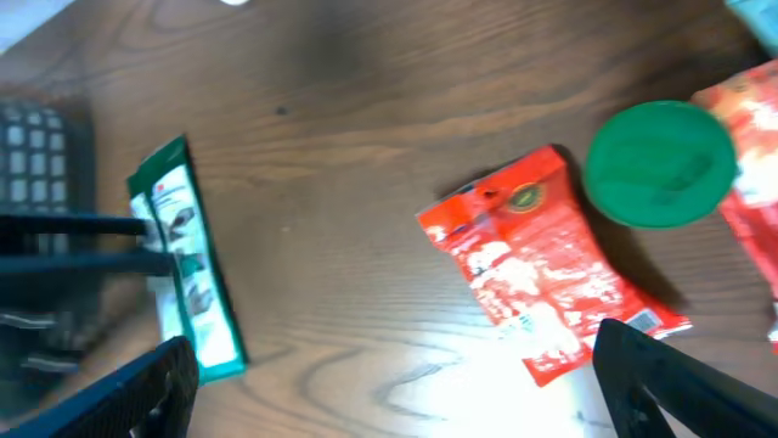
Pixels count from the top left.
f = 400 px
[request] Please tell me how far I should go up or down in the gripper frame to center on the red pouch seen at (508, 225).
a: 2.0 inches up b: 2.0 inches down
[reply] b
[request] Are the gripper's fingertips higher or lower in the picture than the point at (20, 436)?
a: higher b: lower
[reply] a
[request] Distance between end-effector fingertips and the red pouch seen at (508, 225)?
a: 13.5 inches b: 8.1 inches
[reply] b
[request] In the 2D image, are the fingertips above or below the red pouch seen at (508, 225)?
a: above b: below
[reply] b
